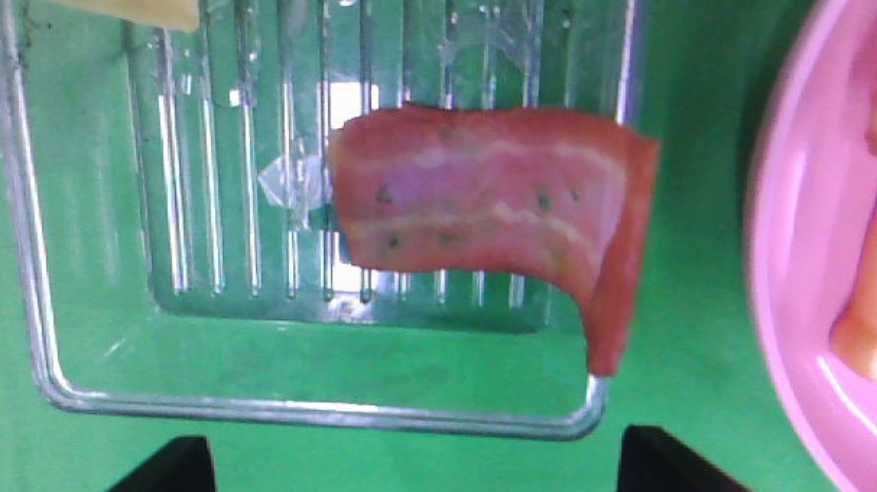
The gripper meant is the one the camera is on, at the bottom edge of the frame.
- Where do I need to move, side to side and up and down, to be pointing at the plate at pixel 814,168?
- 0.103 meters right and 0.038 meters up, roughly.
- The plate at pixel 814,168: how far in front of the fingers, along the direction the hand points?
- The plate at pixel 814,168 is 0.079 meters ahead.
